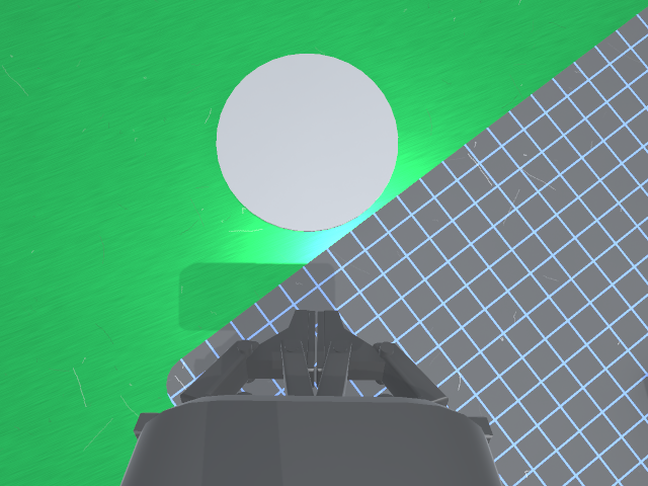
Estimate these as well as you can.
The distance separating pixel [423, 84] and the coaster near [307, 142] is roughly 7.5 cm.
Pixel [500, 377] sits 21.4 cm from the camera.
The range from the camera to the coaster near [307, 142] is 21.8 cm.
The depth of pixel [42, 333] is 21.1 cm.
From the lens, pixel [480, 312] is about 21.7 cm away.
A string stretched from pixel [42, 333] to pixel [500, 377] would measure 24.4 cm.
